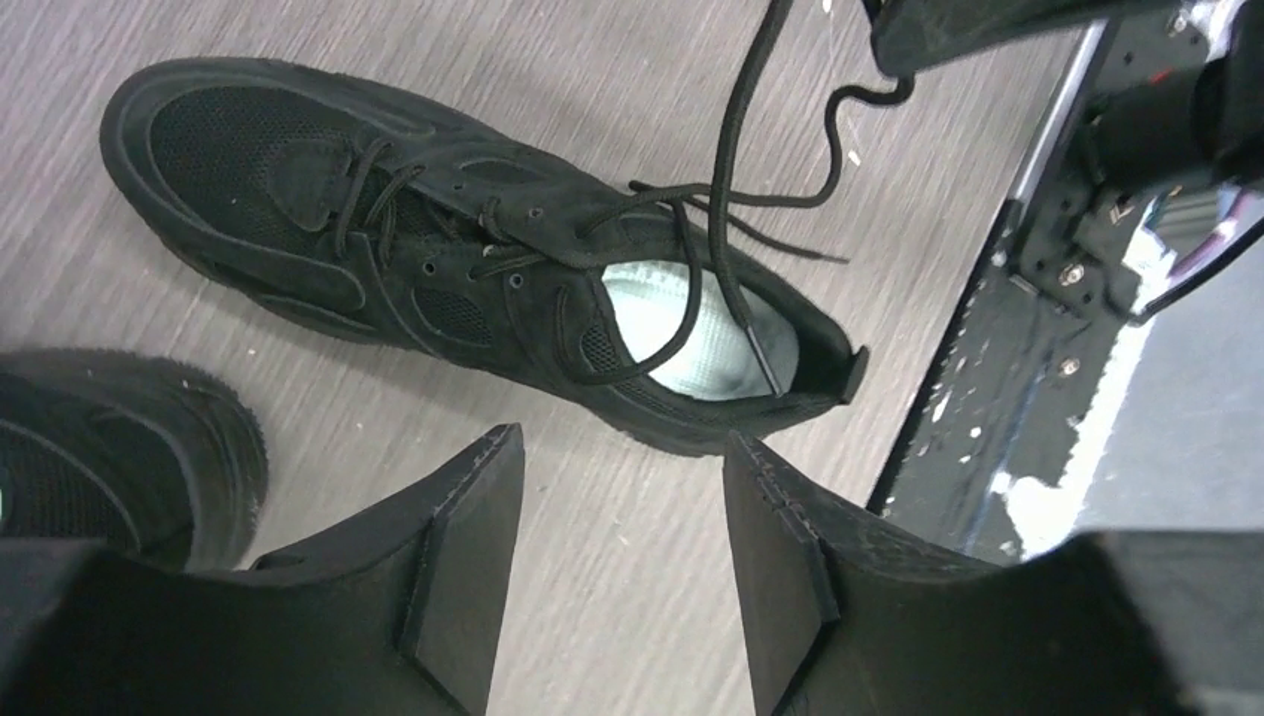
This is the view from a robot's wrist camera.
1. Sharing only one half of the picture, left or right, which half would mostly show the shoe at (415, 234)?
Left
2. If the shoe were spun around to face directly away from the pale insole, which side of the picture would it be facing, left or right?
Left
